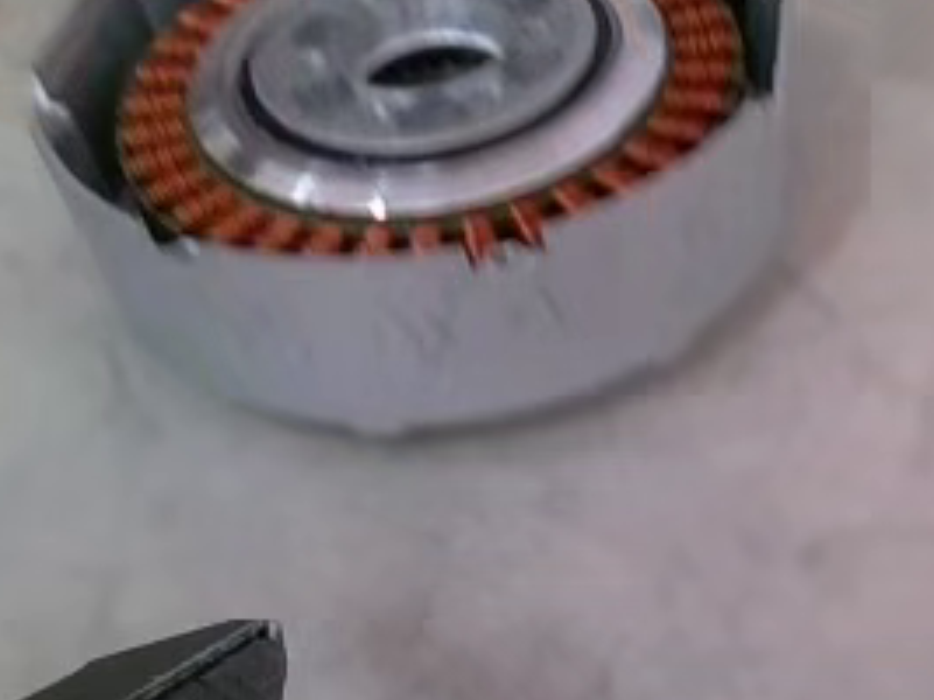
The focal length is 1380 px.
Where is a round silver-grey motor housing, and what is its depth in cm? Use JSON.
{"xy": [425, 75], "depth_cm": 17.6}
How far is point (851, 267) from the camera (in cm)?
17.7
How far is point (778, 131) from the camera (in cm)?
16.0
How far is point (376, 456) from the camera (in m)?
0.163
